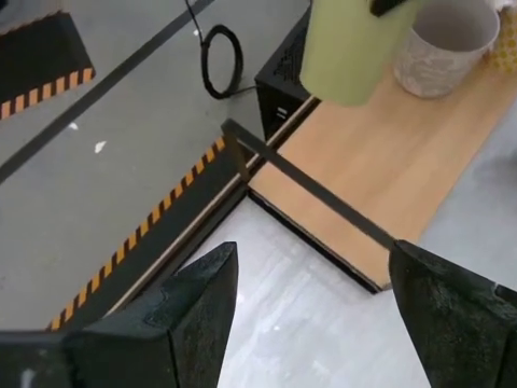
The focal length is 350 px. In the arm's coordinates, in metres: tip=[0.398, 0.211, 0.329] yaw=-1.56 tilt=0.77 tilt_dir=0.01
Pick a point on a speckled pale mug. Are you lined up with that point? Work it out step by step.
Speckled pale mug: pixel (455, 31)
Going straight down, the gripper lands at: (295, 327)
Offset right in the image ≈ 0.197 m
Offset up in the image ≈ 0.326 m
Image right, in the arm's axes = (cos(yaw), sin(yaw)) = (cos(-1.56), sin(-1.56)) = (0.011, -1.000)
Image up, in the arm's axes = (-sin(yaw), cos(yaw)) = (1.000, 0.011)
Move = offset right * image right + offset up * image up = 0.197 * (0.011, -1.000) + 0.326 * (1.000, 0.011) = (0.328, -0.193) m
Goal = tip + move = (0.398, 0.211) + (0.328, -0.193) = (0.726, 0.018) m
Distance to move = sqrt(0.328^2 + (-0.193)^2) = 0.381 m
Lined up (within 0.02 m)? 0.381 >= 0.02, so no
